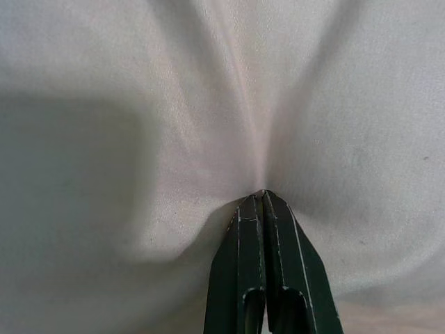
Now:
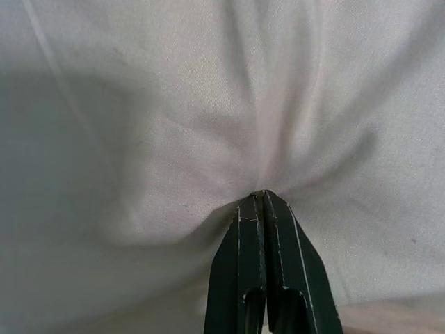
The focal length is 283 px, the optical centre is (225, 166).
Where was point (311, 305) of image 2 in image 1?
on the gripper
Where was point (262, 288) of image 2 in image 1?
on the gripper
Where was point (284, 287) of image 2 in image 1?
on the gripper
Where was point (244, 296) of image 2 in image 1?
on the gripper
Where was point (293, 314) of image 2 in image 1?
on the gripper
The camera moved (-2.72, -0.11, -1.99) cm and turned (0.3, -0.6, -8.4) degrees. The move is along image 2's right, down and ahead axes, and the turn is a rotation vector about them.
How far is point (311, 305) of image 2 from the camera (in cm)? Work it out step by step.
Same point in image 1: it moves with the camera, so can't triangulate
Depth by eye ~ 6.2 cm
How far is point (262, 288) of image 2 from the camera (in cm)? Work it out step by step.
Same point in image 1: it moves with the camera, so can't triangulate
Depth by eye ~ 6.6 cm
